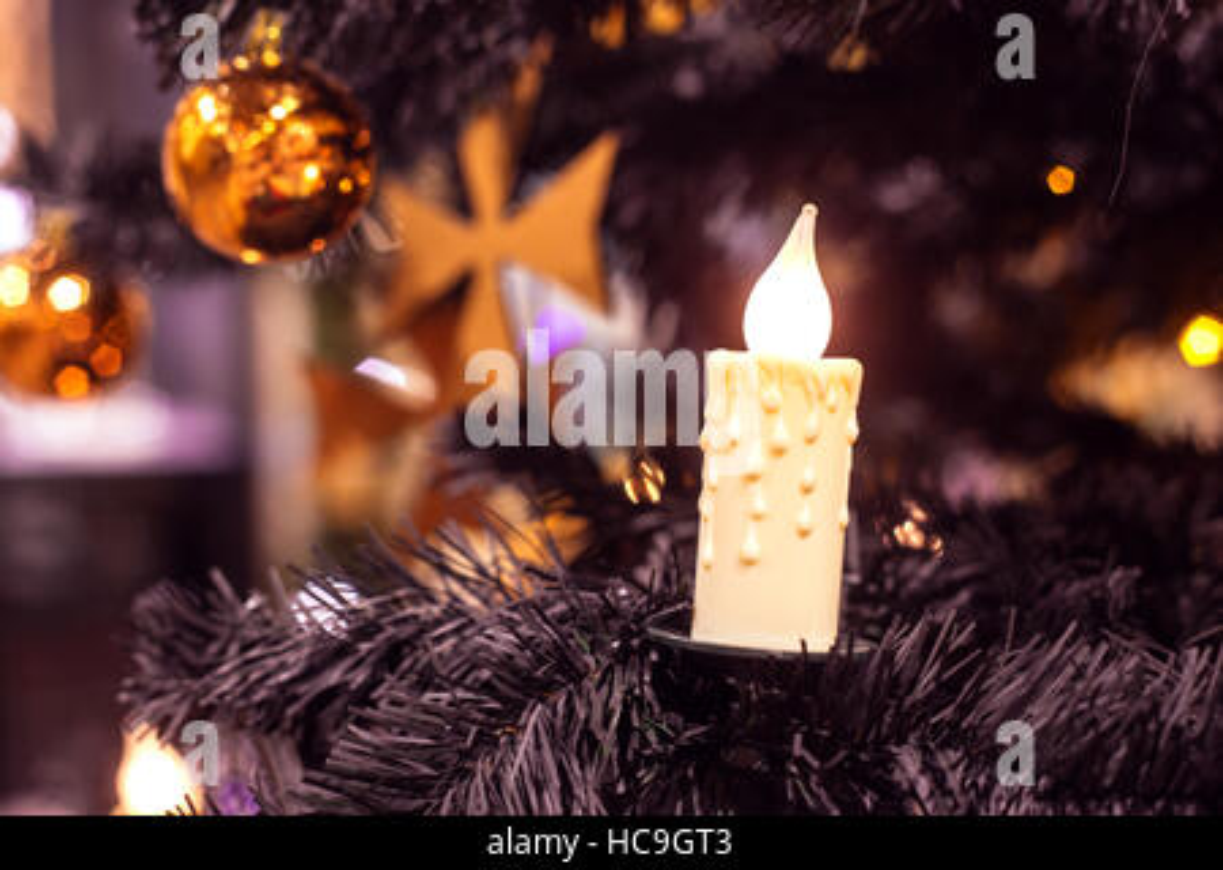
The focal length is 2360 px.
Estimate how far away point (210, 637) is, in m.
0.57
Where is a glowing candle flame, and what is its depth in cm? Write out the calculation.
Position in the image: (792, 300)
Edge pixels: (781, 354), (805, 205)
Size in the image = sqrt((805 - 781)**2 + (354 - 205)**2) = 151 px
True size ~ 3.2 cm
Distance from the camera = focal length * true size / size in the image = 2360 * 3.2 / 151 = 50.0 cm
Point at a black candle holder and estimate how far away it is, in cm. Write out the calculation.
Position in the image: (740, 656)
Edge pixels: (648, 637), (873, 651)
Size in the image = sqrt((873 - 648)**2 + (651 - 637)**2) = 225 px
True size ~ 4.8 cm
Distance from the camera = focal length * true size / size in the image = 2360 * 4.8 / 225 = 50.3 cm
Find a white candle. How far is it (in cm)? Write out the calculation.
Position in the image: (775, 466)
Edge pixels: (765, 645), (808, 205)
Size in the image = sqrt((808 - 765)**2 + (645 - 205)**2) = 442 px
True size ~ 9.2 cm
Distance from the camera = focal length * true size / size in the image = 2360 * 9.2 / 442 = 49.1 cm
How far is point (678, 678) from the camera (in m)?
0.49
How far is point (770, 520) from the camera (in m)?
0.49
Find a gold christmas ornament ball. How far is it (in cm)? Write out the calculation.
Position in the image: (267, 161)
Edge pixels: (161, 164), (373, 156)
Size in the image = sqrt((373 - 161)**2 + (164 - 156)**2) = 212 px
True size ~ 5.4 cm
Distance from the camera = focal length * true size / size in the image = 2360 * 5.4 / 212 = 60.1 cm
